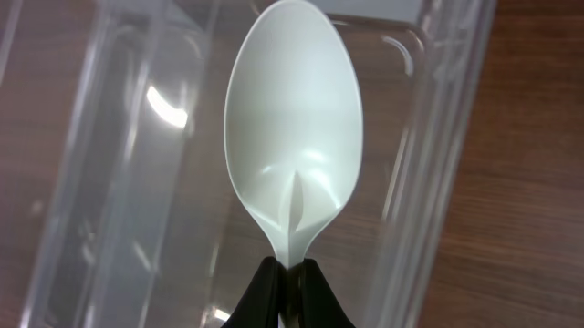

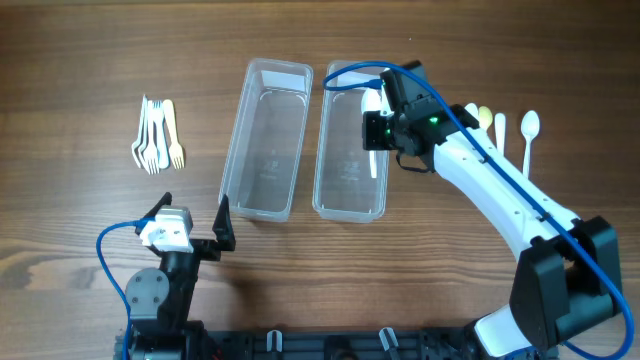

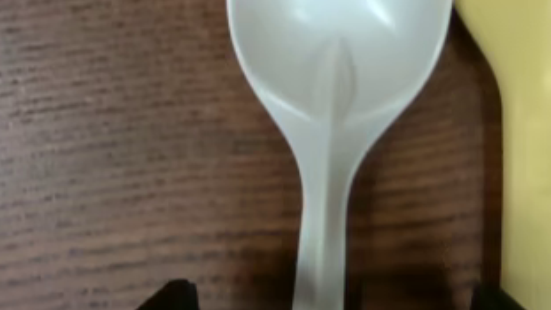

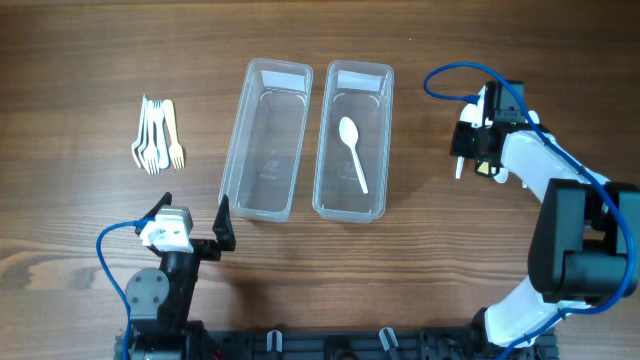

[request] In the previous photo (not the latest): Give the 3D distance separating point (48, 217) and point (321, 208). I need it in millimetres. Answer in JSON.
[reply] {"result_mm": 53}
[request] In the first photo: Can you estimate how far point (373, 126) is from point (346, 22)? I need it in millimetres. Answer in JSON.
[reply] {"result_mm": 75}
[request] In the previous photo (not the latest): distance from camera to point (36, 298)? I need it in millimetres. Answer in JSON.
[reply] {"result_mm": 117}
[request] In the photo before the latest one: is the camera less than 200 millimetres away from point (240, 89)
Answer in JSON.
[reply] {"result": true}
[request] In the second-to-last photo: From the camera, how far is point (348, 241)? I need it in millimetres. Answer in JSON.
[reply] {"result_mm": 106}
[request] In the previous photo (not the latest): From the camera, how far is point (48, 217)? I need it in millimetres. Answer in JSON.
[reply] {"result_mm": 114}
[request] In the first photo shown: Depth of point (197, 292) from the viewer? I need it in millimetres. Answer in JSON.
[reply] {"result_mm": 229}
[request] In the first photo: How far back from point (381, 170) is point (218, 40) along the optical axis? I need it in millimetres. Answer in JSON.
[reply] {"result_mm": 35}
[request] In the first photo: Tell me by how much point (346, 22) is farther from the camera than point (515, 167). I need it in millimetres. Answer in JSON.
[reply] {"result_mm": 27}
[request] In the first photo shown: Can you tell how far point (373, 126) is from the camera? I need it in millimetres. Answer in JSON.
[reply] {"result_mm": 199}
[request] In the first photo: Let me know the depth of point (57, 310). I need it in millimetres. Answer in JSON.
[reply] {"result_mm": 267}
